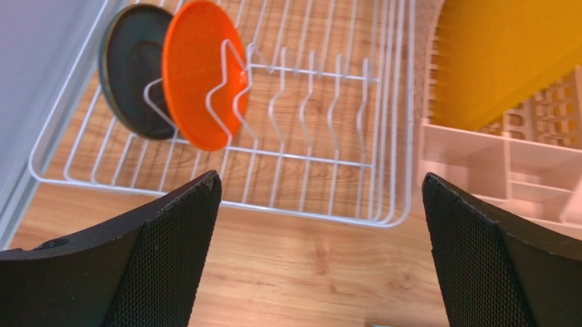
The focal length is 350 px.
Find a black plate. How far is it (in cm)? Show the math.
Pixel: (128, 78)
Edge pixels: (134, 5), (136, 134)
Size in pixels = √((136 − 134)² + (134 − 5)²) = 129 px
True size ≈ 12.4 cm
Depth = focal length × true size / size in pixels = 350 × 12.4 / 129 = 33.6 cm
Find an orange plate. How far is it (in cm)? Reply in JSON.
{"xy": [197, 78], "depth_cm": 33.7}
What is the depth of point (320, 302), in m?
0.348
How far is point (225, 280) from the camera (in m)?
0.353
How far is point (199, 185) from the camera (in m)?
0.123
